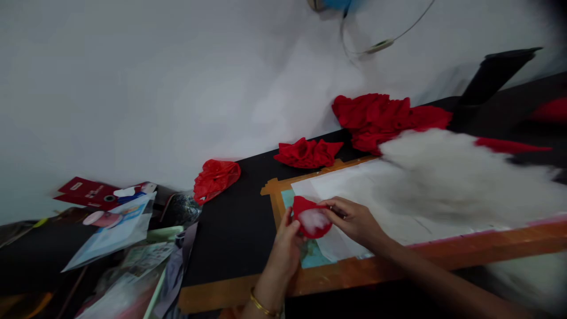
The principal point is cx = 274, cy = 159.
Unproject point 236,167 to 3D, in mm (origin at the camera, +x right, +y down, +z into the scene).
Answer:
(-173, 47, 635)

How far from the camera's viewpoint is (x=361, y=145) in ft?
1.55

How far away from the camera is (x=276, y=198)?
474 mm

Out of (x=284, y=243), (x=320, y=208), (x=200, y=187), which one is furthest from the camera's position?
(x=200, y=187)

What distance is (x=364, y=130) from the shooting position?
49.5cm

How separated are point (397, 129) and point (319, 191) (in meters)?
0.36

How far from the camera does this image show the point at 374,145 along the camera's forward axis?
1.432 feet

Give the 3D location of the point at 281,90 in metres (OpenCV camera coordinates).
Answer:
(0.026, -0.313, 0.479)

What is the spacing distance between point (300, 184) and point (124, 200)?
2.962 ft

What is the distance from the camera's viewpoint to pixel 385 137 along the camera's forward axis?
0.43 metres

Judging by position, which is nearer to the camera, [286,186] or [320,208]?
[320,208]

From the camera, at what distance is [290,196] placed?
462 mm

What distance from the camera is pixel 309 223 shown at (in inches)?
11.43

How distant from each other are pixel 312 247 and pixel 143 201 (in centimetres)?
82.1

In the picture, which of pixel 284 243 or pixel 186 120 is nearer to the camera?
pixel 284 243

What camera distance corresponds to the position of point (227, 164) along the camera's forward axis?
2.078 ft

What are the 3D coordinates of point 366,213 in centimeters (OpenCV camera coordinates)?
(16.4, 12.8, 24.7)

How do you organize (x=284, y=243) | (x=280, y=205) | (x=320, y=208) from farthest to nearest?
1. (x=280, y=205)
2. (x=320, y=208)
3. (x=284, y=243)

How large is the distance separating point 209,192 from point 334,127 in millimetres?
663

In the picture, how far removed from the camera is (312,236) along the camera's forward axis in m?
0.29

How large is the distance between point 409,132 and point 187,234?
0.79 meters

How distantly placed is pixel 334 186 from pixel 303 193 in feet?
0.33

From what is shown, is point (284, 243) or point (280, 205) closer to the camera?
point (284, 243)
